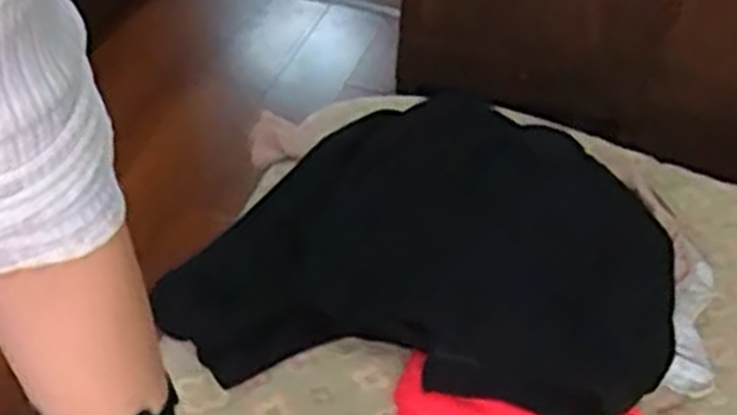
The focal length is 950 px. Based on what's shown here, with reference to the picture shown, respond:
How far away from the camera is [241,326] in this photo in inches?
39.36

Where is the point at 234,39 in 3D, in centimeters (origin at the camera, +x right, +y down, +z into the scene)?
(-32.5, -40.6, 229.9)

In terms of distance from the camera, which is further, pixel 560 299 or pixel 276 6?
pixel 276 6

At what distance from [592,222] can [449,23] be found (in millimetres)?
636

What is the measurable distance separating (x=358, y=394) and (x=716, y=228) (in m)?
0.503

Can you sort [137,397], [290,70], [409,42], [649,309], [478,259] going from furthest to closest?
1. [290,70]
2. [409,42]
3. [478,259]
4. [649,309]
5. [137,397]

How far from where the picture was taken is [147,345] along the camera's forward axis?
500 mm

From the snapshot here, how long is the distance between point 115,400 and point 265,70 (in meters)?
1.785

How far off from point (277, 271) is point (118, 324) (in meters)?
0.555

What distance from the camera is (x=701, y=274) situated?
105.8cm

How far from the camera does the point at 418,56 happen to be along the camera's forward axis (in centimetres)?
166.8

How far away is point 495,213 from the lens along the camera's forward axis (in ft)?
3.527

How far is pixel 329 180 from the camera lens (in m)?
1.134

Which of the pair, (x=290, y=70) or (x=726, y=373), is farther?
(x=290, y=70)

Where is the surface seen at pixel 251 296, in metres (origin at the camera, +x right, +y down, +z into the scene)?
(-0.126, 0.096, 1.020)

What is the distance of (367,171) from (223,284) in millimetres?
235

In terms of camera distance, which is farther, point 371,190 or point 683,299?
point 371,190

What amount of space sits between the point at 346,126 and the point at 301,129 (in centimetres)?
6.7

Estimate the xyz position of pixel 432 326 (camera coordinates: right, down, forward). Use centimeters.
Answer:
(6.4, 11.9, 95.6)

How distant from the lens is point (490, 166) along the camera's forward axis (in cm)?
114.2

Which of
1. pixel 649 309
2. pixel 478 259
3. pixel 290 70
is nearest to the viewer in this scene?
pixel 649 309

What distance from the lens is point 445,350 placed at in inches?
36.65

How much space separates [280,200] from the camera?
1.106 meters
